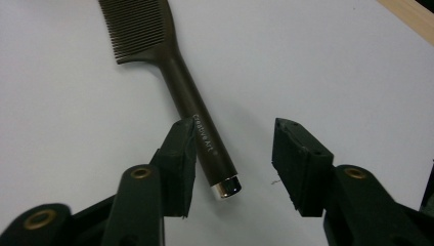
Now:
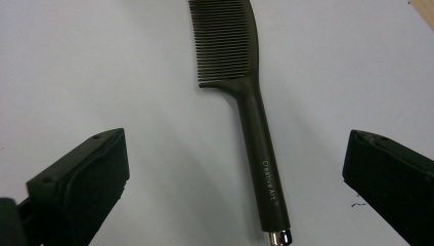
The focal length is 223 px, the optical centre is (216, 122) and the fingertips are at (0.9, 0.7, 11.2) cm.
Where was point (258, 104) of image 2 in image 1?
[179, 65]
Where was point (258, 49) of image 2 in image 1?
[172, 17]
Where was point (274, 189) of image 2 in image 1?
[210, 139]
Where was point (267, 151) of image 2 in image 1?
[196, 105]
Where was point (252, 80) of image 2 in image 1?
[169, 44]
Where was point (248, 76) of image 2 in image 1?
[164, 42]
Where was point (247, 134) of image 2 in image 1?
[174, 96]
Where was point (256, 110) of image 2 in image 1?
[177, 69]
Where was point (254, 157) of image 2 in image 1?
[184, 112]
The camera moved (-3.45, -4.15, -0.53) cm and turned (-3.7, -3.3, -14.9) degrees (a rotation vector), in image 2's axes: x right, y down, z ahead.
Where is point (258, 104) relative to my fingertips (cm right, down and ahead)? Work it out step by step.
In image 1: (179, 65)
Lens distortion: small
Without the rotation = (179, 65) rotated by (3.7, 3.3, 14.9) degrees = (209, 44)
Shift in y = 44 − 104 = -60 px
Pixels from centre = 44 − 122 = -78 px
Depth = (focal length × move down − pixels from centre × move ahead) ÷ shift = (223 × (-4.15) − (-78) × (-0.53)) ÷ (-60) = (-925.45 − 41.34) ÷ (-60) = -966.79 ÷ (-60) = 16.1 cm
Right of the camera = (x − centre x) × depth ÷ focal length = (258 − 216) × 16.1 ÷ 223 = 3.0 cm
Down from the camera = (y − centre y) × depth ÷ focal length = (104 − 122) × 16.1 ÷ 223 = -1.3 cm
Offset = (right, down, depth) − fingertips = (3.0, -1.3, 16.1) − (0.9, 0.7, 11.2) = (2.1, -2.0, 4.9) cm
Between the fingers? no
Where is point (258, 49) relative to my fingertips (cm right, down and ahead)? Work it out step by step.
In image 1: (172, 17)
Lens distortion: small
Without the rotation = (172, 17) rotated by (3.7, 3.3, 14.9) degrees = (215, -7)
Shift in y = -7 − 49 = -56 px
Pixels from centre = -7 − 122 = -129 px
Depth = (focal length × move down − pixels from centre × move ahead) ÷ shift = (223 × (-4.15) − (-129) × (-0.53)) ÷ (-56) = (-925.45 − 68.37) ÷ (-56) = -993.82 ÷ (-56) = 17.7 cm
Right of the camera = (x − centre x) × depth ÷ focal length = (258 − 216) × 17.7 ÷ 223 = 3.3 cm
Down from the camera = (y − centre y) × depth ÷ focal length = (49 − 122) × 17.7 ÷ 223 = -5.8 cm
Offset = (right, down, depth) − fingertips = (3.3, -5.8, 17.7) − (0.9, 0.7, 11.2) = (2.4, -6.5, 6.5) cm
Between the fingers? no
